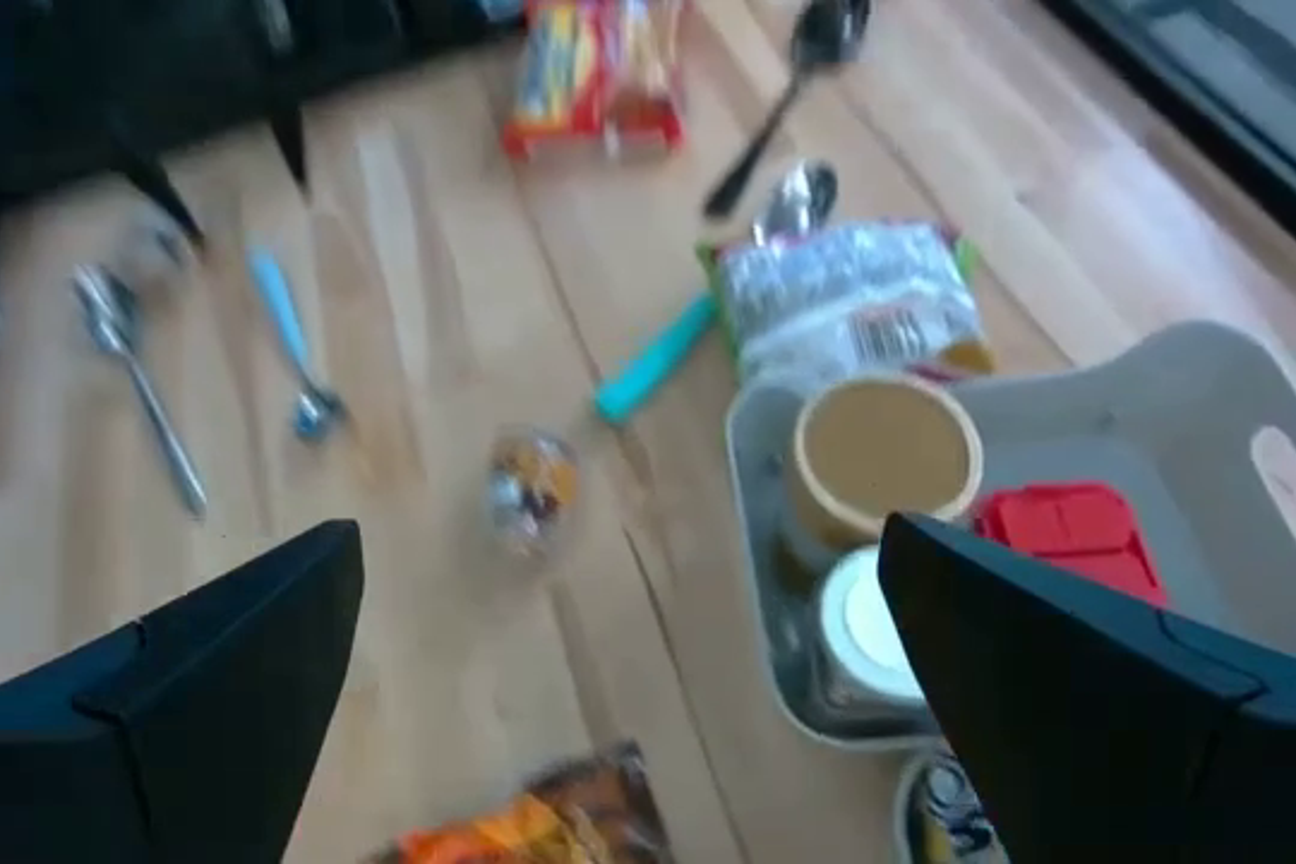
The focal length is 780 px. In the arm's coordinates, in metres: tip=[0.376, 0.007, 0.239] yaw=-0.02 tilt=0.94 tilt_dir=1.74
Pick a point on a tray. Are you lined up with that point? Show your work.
Tray: pixel (1143, 421)
Spot straight below the gripper: (742, 783)
Error right in the picture ~ 0.184 m
Error up in the picture ~ 0.134 m
Picture right, in the arm's axes = (cos(yaw), sin(yaw)) = (cos(-0.02), sin(-0.02)) = (1.000, -0.020)
Picture up, in the arm's axes = (-sin(yaw), cos(yaw)) = (0.020, 1.000)
Move = error right * picture right + error up * picture up = 0.184 * (1.000, -0.020) + 0.134 * (0.020, 1.000) = (0.187, 0.130) m
Target = tip + move = (0.376, 0.007) + (0.187, 0.130) = (0.563, 0.137) m
Distance to move = sqrt(0.187**2 + 0.130**2) = 0.228 m
Lined up (within 0.02 m)? 0.228 >= 0.02, so no
